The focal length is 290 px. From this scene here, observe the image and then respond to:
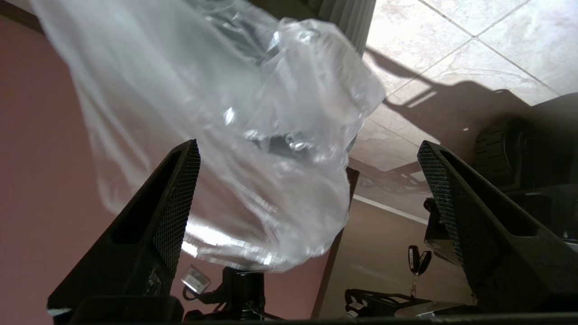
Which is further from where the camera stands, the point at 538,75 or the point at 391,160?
the point at 391,160

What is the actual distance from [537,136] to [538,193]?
15.4 cm

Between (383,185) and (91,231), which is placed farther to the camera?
(383,185)

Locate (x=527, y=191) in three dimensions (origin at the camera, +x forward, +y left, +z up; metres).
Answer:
(0.430, -0.357, -0.042)

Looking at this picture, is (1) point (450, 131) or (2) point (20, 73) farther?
(2) point (20, 73)

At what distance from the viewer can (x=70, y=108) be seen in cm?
78.1

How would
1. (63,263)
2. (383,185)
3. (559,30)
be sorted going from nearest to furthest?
(559,30) < (63,263) < (383,185)

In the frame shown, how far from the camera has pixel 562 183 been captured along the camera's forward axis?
16.89 inches

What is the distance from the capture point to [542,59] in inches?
16.56

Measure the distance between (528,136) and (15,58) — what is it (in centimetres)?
118.8

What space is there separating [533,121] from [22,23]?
1.228m

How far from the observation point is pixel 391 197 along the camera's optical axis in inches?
45.07

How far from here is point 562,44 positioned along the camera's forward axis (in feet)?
1.288

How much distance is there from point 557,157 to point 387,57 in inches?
12.87

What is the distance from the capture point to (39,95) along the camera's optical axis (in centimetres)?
76.3

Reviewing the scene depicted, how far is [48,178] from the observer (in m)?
0.731

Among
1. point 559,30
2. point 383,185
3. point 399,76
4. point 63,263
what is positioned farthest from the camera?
point 383,185

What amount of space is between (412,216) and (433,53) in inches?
36.91

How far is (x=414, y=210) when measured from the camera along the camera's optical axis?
118.3cm

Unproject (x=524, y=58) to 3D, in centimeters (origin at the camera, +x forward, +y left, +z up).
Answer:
(42.8, -35.2, 15.6)

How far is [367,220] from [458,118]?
74.1 cm

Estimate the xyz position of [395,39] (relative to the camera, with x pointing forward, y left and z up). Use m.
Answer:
(0.479, -0.176, 0.205)

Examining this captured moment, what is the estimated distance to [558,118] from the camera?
19.89 inches
